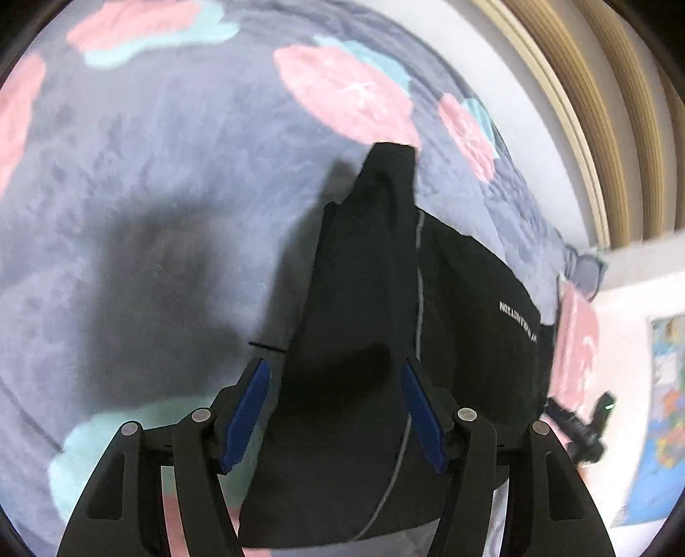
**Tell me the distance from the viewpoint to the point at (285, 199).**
~23.8 cm

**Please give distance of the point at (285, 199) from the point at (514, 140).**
~77.7 cm

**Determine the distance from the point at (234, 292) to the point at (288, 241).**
~6.8 cm

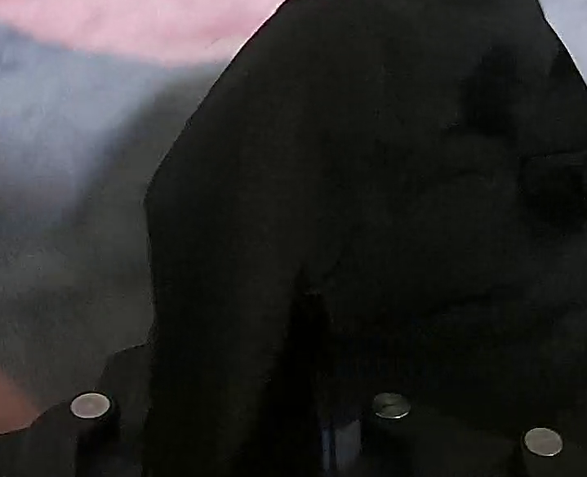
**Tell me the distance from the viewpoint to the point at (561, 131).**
~22.6 cm

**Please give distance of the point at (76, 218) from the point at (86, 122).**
~4.6 cm

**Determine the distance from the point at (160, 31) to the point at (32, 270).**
~14.3 cm

